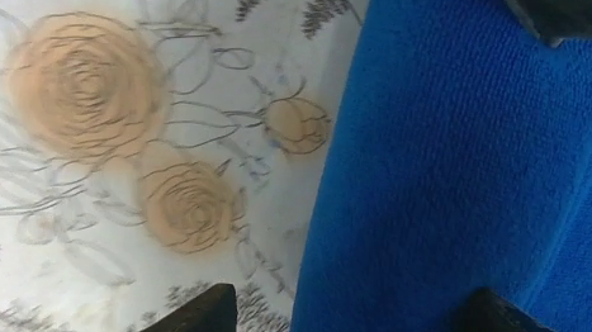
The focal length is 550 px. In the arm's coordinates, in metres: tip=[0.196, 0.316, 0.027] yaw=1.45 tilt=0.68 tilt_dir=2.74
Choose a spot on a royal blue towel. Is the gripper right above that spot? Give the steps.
Royal blue towel: at (505, 140)
Going straight down, the gripper lands at: (347, 296)
Offset right in the image: about 0.032 m
Offset up in the image: about 0.043 m
Image right, in the arm's axes = (cos(yaw), sin(yaw)) = (cos(1.45), sin(1.45)) = (0.121, 0.993)
Image up, in the arm's axes = (-sin(yaw), cos(yaw)) = (-0.993, 0.121)
Move = offset right * image right + offset up * image up = 0.032 * (0.121, 0.993) + 0.043 * (-0.993, 0.121) = (-0.039, 0.037) m
Target = tip + move = (0.196, 0.316) + (-0.039, 0.037) = (0.157, 0.353) m
Length of the move = sqrt((-0.039)^2 + 0.037^2) = 0.054 m
Lined up (within 0.02 m)? 0.054 >= 0.02, so no
